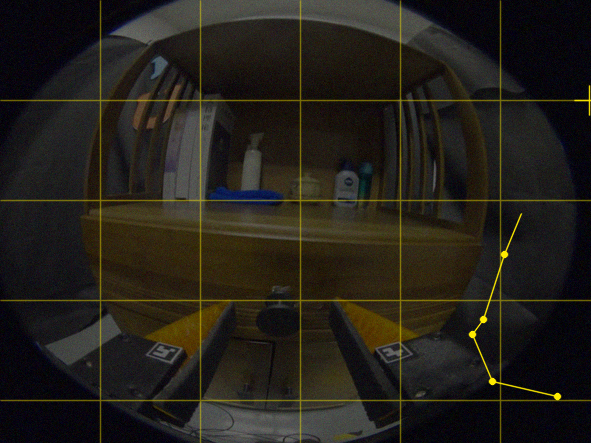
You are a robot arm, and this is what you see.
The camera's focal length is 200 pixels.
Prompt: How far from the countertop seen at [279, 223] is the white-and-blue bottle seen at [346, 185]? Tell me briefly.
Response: It's about 34.3 centimetres.

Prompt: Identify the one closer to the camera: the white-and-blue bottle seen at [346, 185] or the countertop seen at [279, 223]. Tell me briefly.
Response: The countertop is closer to the camera.

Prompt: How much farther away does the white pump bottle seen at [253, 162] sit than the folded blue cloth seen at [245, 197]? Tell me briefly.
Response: Roughly 8.5 centimetres.

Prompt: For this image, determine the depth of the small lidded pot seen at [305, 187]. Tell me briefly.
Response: Somewhere near 45.2 centimetres.

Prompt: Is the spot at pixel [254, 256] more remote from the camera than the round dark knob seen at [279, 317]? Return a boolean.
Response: True

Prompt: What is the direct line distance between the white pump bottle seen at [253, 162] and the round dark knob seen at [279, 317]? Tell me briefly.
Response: About 42.5 centimetres.

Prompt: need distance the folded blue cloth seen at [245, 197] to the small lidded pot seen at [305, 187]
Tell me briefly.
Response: Roughly 14.5 centimetres.

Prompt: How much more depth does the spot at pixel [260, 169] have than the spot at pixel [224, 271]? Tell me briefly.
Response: About 30.8 centimetres further away.

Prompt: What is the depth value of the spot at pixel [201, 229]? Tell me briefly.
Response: Roughly 17.2 centimetres from the viewpoint.

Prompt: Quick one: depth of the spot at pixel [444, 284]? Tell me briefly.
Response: 20.0 centimetres, roughly.

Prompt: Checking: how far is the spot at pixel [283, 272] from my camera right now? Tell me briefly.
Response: Looks like 18.1 centimetres.

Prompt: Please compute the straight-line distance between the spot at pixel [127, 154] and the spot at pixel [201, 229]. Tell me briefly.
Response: About 100.8 centimetres.

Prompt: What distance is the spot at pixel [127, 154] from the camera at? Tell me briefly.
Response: The camera is 67.5 centimetres from the spot at pixel [127, 154].

